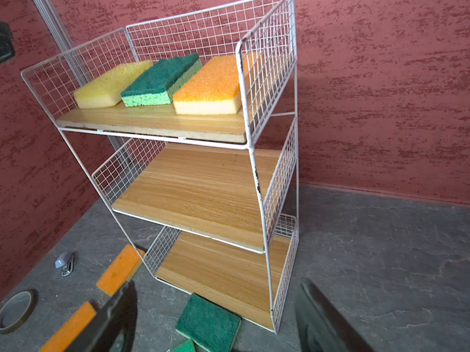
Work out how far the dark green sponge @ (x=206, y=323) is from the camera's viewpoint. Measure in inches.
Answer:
18.2 inches.
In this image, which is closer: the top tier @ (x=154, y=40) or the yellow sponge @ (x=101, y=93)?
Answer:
The yellow sponge.
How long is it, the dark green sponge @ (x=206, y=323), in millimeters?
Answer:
114 millimeters.
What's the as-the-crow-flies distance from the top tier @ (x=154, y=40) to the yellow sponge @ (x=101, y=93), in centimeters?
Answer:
38.0 centimeters.
